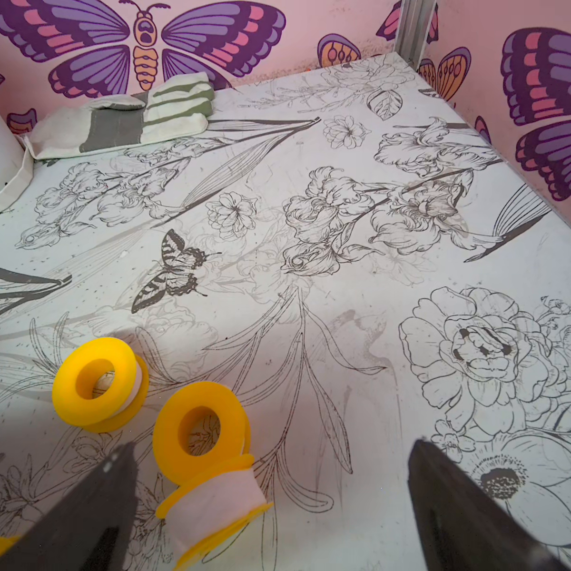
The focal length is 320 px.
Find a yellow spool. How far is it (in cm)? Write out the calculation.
Location: (104, 355)
Edge pixels: (69, 356), (131, 418)
Size in pixels = √((131 − 69)² + (418 − 356)²) = 88 px
Real size ≈ 6.3 cm
Depth = focal length × real size ÷ size in pixels = 320 × 6.3 ÷ 88 = 22.9 cm
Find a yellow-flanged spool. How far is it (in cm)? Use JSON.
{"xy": [215, 502], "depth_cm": 15.6}
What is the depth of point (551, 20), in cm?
31.9
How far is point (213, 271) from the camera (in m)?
0.298
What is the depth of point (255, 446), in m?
0.217
